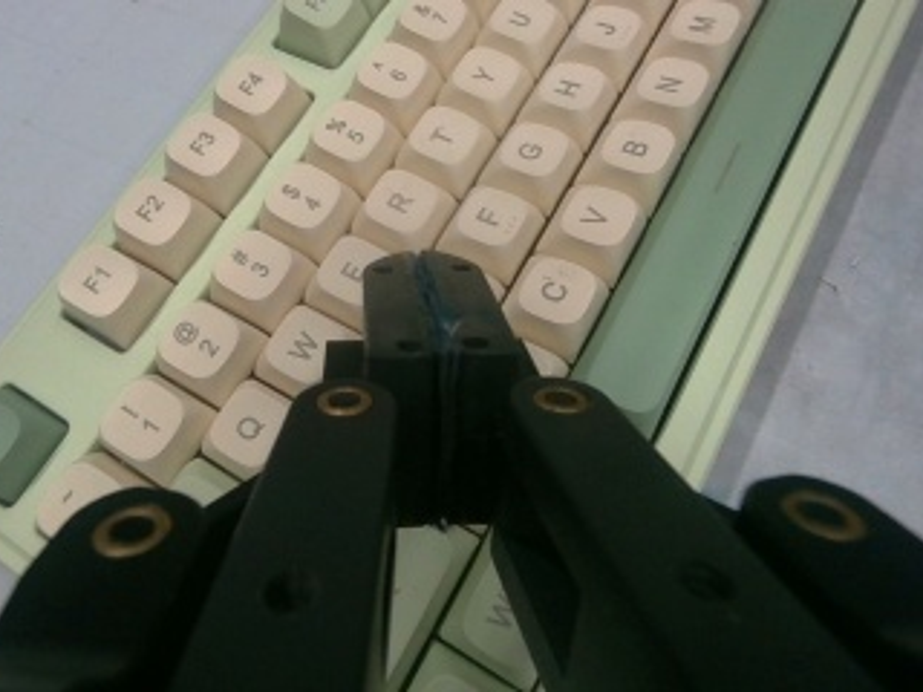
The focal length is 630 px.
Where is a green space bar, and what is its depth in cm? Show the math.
Position in the image: (661, 304)
Endpoints: (675, 179), (753, 218)
Span in the image = √((753 - 675)² + (218 - 179)²) = 87 px
Physical span ≈ 1.7 cm
Distance from the camera = focal length × physical span / span in the image = 630 × 1.7 / 87 = 12.3 cm
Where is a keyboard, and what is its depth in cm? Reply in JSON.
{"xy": [598, 142], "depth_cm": 13.6}
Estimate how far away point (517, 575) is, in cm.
7.8
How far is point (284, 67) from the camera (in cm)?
15.7
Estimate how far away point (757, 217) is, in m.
0.132
